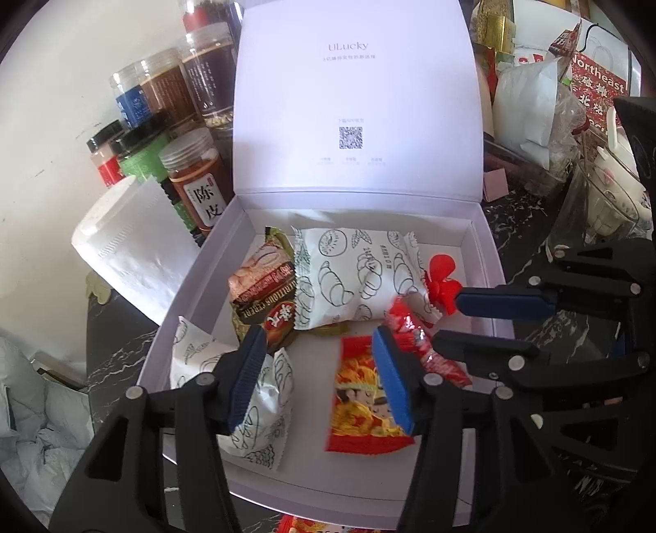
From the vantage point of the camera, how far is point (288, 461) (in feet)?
0.422

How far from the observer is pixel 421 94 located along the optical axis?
158mm

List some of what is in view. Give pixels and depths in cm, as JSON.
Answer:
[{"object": "small red fan", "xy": [443, 283], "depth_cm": 16.3}, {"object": "slim red sachet", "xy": [414, 332], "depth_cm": 15.1}, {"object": "red-yellow packet", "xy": [356, 393], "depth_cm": 13.9}, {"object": "paper towel roll", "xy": [131, 246], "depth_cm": 13.9}, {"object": "open white gift box", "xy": [484, 242], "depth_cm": 16.2}, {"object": "large white croissant-print packet", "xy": [352, 274], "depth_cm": 15.2}]

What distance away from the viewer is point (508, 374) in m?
0.069

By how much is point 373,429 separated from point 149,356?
5.95 inches

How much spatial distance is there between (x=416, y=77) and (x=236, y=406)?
0.789ft

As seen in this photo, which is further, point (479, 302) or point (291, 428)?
point (291, 428)

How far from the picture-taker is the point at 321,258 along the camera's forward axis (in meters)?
0.166

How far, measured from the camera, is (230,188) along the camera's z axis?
0.251m

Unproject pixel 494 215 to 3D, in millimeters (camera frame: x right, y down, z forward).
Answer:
(204, -56, 241)

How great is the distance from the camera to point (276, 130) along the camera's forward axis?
198mm

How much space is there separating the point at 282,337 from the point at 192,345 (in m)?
0.062

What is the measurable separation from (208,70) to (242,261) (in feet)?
0.676

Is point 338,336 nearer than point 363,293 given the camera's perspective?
No

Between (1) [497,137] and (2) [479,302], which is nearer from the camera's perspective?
(2) [479,302]

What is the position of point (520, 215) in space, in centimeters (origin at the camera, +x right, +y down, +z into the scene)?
(24.8, -5.9, 23.5)

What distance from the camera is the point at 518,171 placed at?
9.90 inches

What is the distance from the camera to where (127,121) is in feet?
0.739
